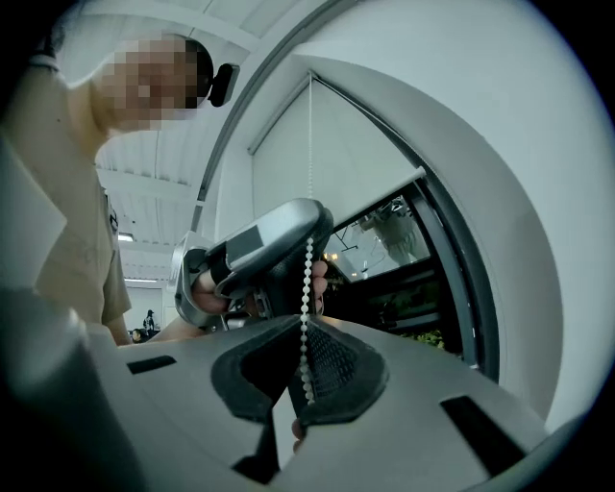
Input: Estimate the distance between the camera and the spot at (194, 158). [cm] Answer in JSON.
Output: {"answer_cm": 118.8}
Input: Estimate the distance between the camera and the spot at (272, 172). [cm] Answer in JSON.
Output: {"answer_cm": 80.1}
Input: Estimate the distance between the camera and the spot at (386, 198). [cm] Answer in JSON.
Output: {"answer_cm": 36.4}
Input: Estimate the distance between the camera and the spot at (402, 323). [cm] Answer in JSON.
Output: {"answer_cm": 59.4}
Input: Estimate the distance between the camera and the spot at (281, 233). [cm] Answer in JSON.
Output: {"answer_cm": 10.0}
